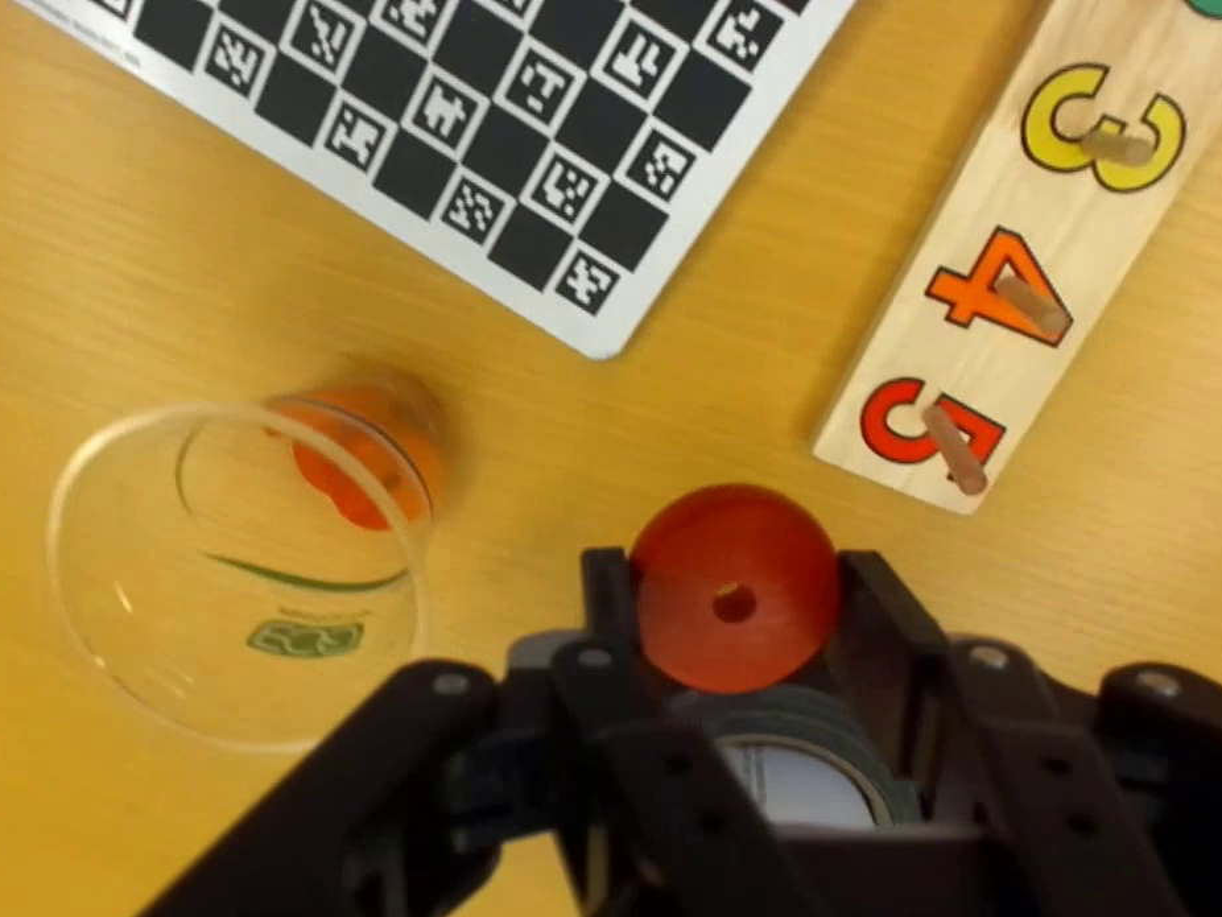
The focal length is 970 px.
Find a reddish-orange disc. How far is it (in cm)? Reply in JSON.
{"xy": [734, 558], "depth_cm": 15.1}
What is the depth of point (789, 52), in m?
0.254
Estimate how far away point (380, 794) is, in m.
0.098
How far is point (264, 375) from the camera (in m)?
0.324
